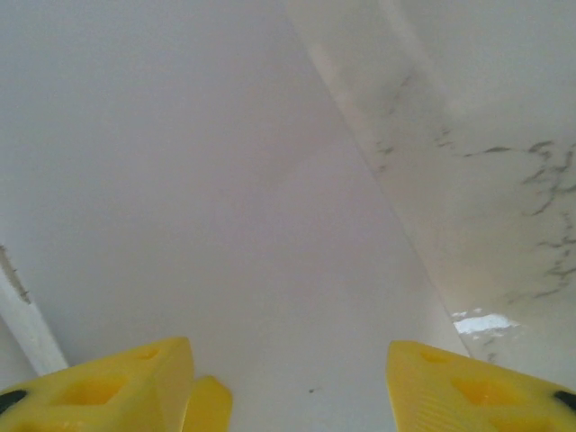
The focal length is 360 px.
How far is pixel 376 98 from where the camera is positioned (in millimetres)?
93

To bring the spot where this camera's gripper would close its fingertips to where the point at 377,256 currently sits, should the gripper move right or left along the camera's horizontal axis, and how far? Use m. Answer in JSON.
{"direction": "right", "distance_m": 0.027}

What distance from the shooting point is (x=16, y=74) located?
21.8cm

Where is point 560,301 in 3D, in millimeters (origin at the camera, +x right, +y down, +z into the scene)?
(66, 20, 84)

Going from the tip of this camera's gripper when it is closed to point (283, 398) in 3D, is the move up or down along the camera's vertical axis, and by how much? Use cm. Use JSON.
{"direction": "down", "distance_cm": 5.3}

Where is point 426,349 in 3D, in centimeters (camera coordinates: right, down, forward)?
(3.2, 3.1, 8.2)

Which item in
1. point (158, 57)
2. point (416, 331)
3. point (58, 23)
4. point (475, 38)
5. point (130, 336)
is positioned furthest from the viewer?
point (130, 336)

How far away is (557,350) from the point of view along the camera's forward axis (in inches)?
3.51

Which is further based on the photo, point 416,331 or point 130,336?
point 130,336

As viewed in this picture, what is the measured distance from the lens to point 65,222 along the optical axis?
0.882 feet

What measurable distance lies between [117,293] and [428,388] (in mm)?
247

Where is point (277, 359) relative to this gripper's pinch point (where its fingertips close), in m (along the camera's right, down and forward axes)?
(-0.005, 0.030, 0.073)

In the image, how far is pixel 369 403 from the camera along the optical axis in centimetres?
14.0

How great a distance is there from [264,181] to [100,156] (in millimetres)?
118

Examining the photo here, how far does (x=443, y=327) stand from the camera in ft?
0.349

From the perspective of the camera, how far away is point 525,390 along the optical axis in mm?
64

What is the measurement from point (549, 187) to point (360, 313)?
70 millimetres

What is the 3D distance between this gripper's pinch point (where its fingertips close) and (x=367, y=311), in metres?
0.040

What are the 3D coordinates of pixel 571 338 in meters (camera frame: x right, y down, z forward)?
(0.070, 0.029, 0.086)

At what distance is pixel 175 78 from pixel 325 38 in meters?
0.068

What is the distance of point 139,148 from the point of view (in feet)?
0.552

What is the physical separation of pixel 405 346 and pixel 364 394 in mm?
68

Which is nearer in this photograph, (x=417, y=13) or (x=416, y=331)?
(x=417, y=13)

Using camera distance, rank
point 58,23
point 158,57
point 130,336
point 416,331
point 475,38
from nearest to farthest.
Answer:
1. point 475,38
2. point 416,331
3. point 158,57
4. point 58,23
5. point 130,336

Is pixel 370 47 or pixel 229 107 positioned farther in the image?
pixel 229 107

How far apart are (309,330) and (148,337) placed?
0.160 meters

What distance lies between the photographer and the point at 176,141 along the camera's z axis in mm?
150
